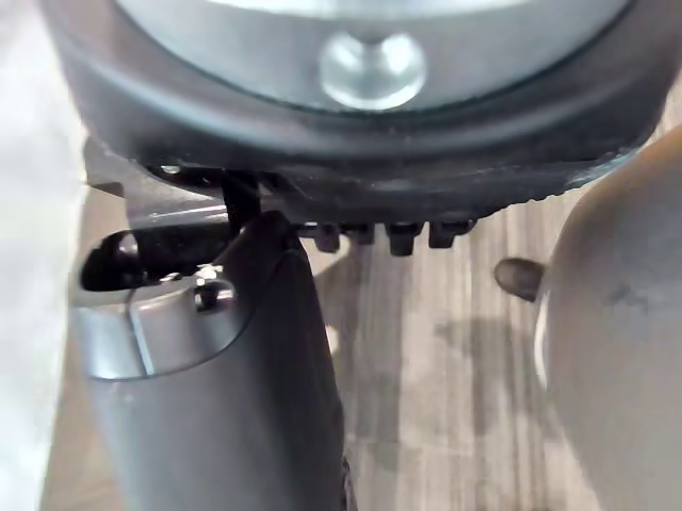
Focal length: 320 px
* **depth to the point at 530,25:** 4.0cm
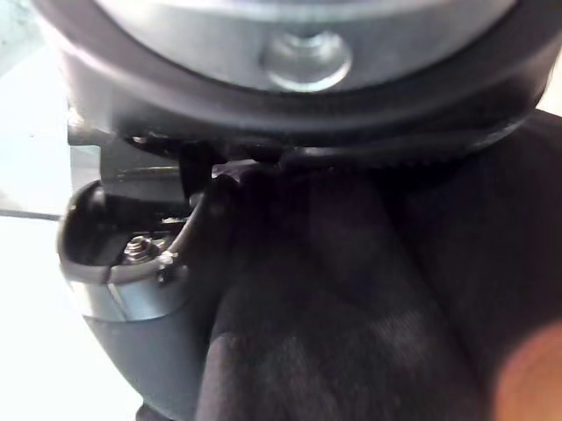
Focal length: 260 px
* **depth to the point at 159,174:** 6.8cm
